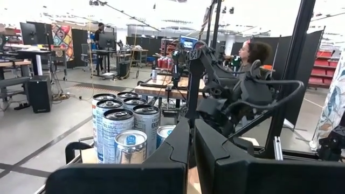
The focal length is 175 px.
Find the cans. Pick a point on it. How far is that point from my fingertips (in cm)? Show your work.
Where the fingertips would meet: pixel (189, 128), depth ≈ 11.0 cm
Cans: pixel (121, 135), depth ≈ 29.2 cm
Ahead = object depth - fingertip depth = 29.2 - 11.0 = 18.2 cm
Right of the fingertips ≈ -9.7 cm
Down from the fingertips ≈ 4.3 cm
Distance = √(ahead² + right² + down²) = √(18.2² + (-9.7)² + 4.3²) = 21.1 cm
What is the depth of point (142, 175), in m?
0.035
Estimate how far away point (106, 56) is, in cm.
568.3
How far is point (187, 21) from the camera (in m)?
4.983
